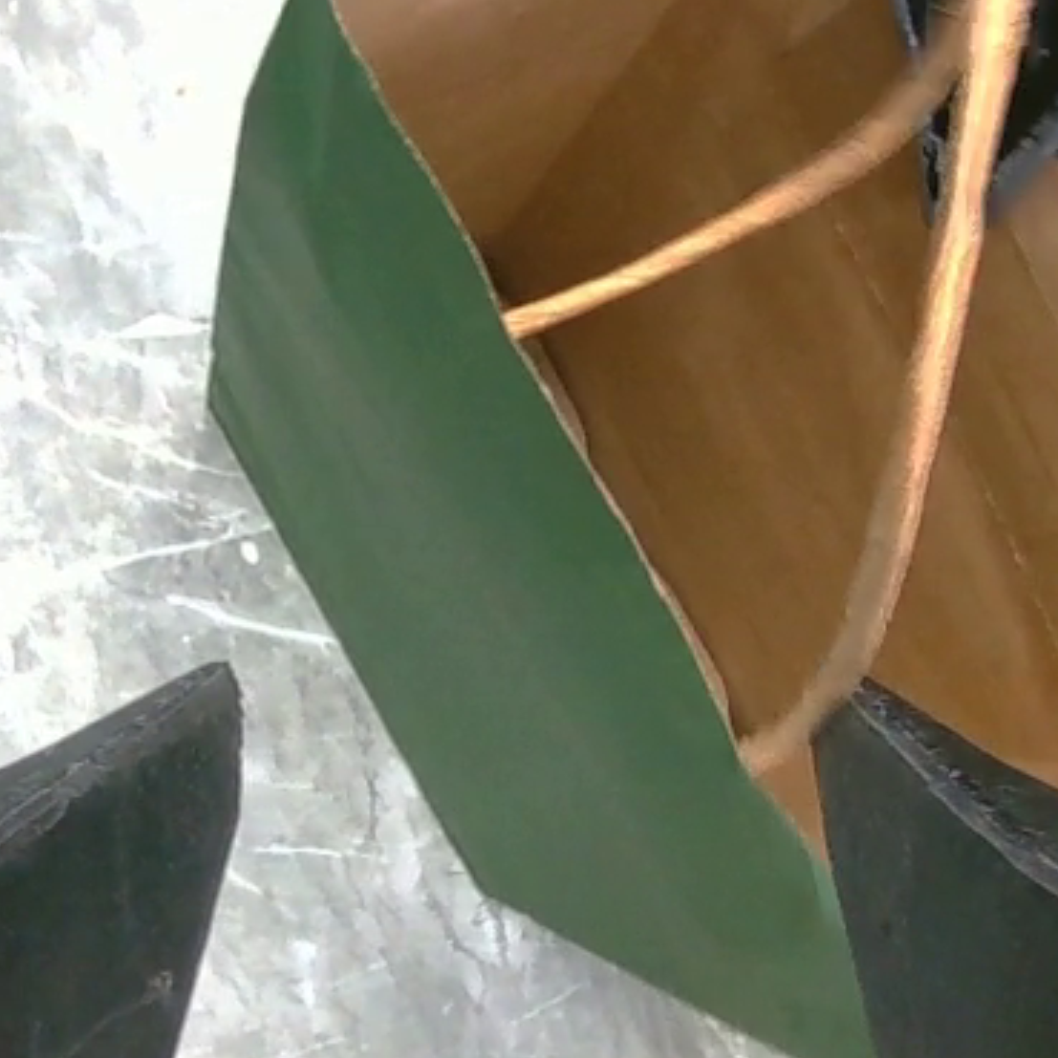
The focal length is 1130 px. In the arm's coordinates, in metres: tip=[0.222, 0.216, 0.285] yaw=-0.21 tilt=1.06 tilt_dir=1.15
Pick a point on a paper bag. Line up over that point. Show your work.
Paper bag: pixel (523, 75)
Where the gripper would land: (300, 715)
Gap right in the image: about 0.025 m
Gap up in the image: about 0.143 m
Image right, in the arm's axes = (cos(yaw), sin(yaw)) = (cos(-0.21), sin(-0.21)) = (0.978, -0.208)
Image up, in the arm's axes = (-sin(yaw), cos(yaw)) = (0.208, 0.978)
Move = gap right * image right + gap up * image up = 0.025 * (0.978, -0.208) + 0.143 * (0.208, 0.978) = (0.054, 0.135) m
Goal = tip + move = (0.222, 0.216) + (0.054, 0.135) = (0.276, 0.351) m
Length of the move = sqrt(0.054^2 + 0.135^2) = 0.145 m
Lined up to begin with (within 0.02 m)? 0.145 >= 0.02, so no
